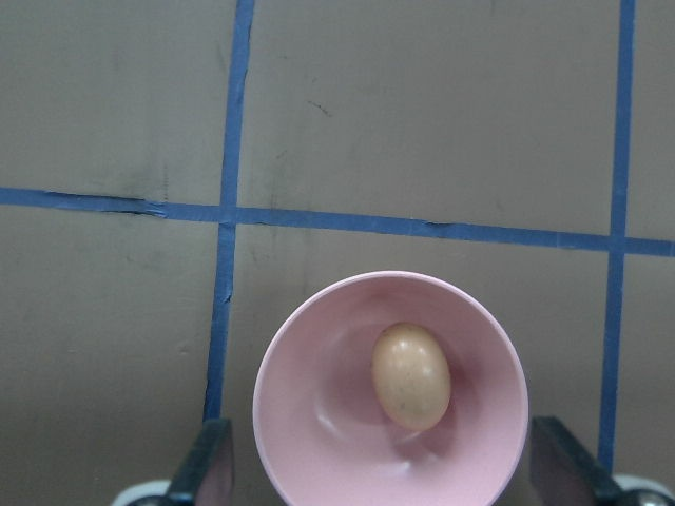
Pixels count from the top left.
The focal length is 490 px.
Input: At what distance from the camera does point column 430, row 309 appear in inches? Leave out the unit.
Output: 10.5
Input: How much distance lies between point column 5, row 307 and point column 618, row 138, point to point in inches? Leave out the unit.
Output: 15.3
Input: What's the camera's distance to point column 589, row 35 in inches? Leave out the unit.
Output: 12.1
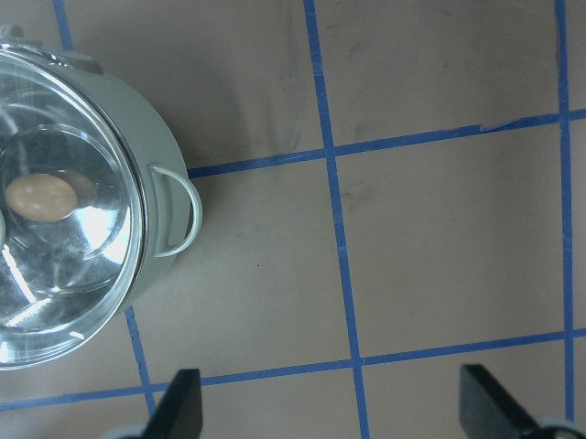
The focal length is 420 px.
Input: At what distance from the camera does point column 340, row 112 appear in inches? Leave out the unit.
Output: 16.7
Input: How much distance lies between point column 320, row 280 and point column 340, row 112, point to point in inches? Leave out the unit.
Output: 7.0
Input: What's the camera's distance to point column 149, row 98 in inches? Leave out the unit.
Output: 16.7
